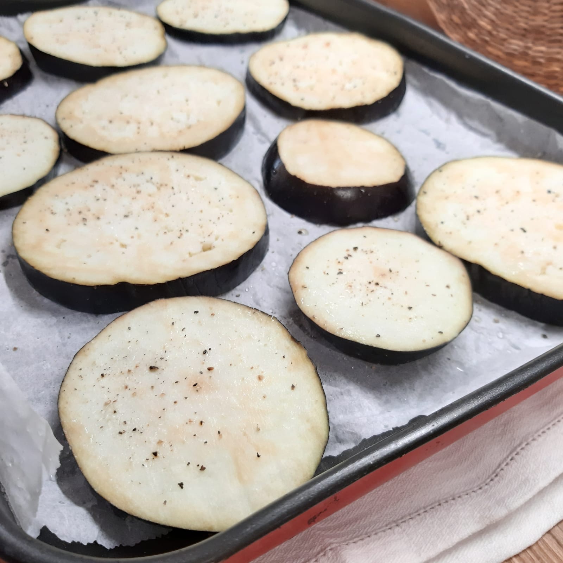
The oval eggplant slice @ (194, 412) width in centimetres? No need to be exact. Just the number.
8
